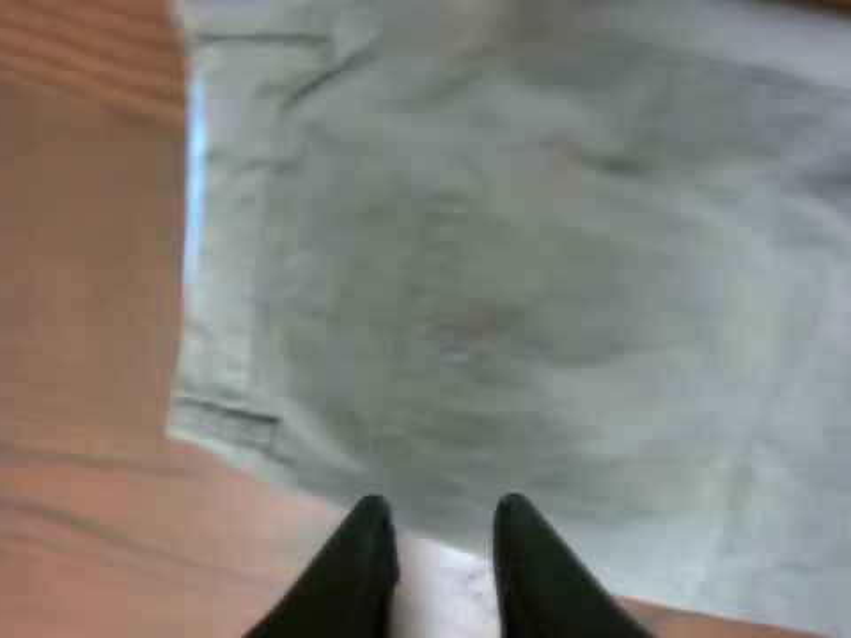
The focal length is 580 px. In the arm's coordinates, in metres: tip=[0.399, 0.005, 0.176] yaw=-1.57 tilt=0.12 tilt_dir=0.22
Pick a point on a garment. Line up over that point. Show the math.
Garment: pixel (600, 256)
Going straight down, the gripper lands at: (453, 260)
Gap right in the image ≈ 0.067 m
Gap up in the image ≈ 0.004 m
Image right, in the arm's axes = (cos(yaw), sin(yaw)) = (cos(-1.57), sin(-1.57)) = (0.001, -1.000)
Image up, in the arm's axes = (-sin(yaw), cos(yaw)) = (1.000, 0.001)
Move = gap right × image right + gap up × image up = 0.067 × (0.001, -1.000) + 0.004 × (1.000, 0.001) = (0.004, -0.067) m
Goal = tip + move = (0.399, 0.005) + (0.004, -0.067) = (0.403, -0.062) m
Length of the move = √(0.004² + (-0.067)²) = 0.067 m
Lined up to begin with (within 0.02 m)? 0.067 ≥ 0.02, so no
